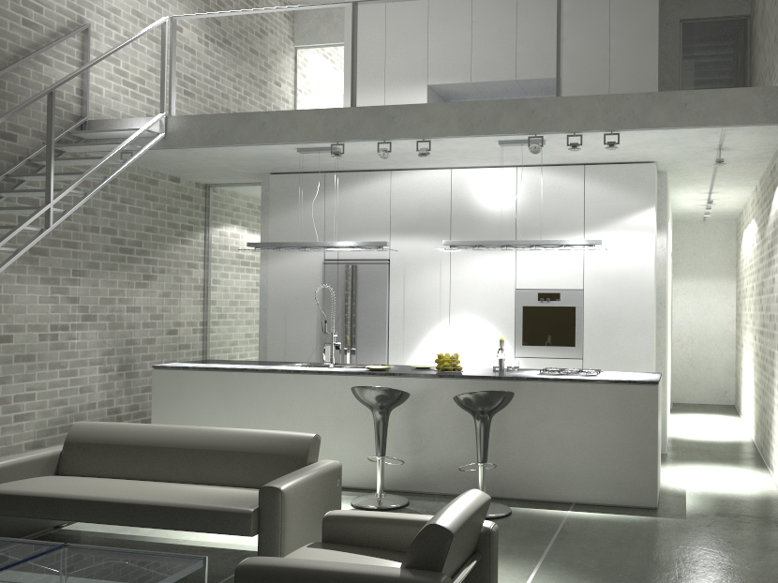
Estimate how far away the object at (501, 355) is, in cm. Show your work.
Endpoints: (500, 337), (501, 374)
True span: about 31.8 cm
Apparent span = sqrt((501 - 500)^2 + (374 - 337)^2) = 37 px
Focal length: about 830 px
Depth = focal length * true span / apparent span = 830 * 31.8 / 37 = 713.4 cm
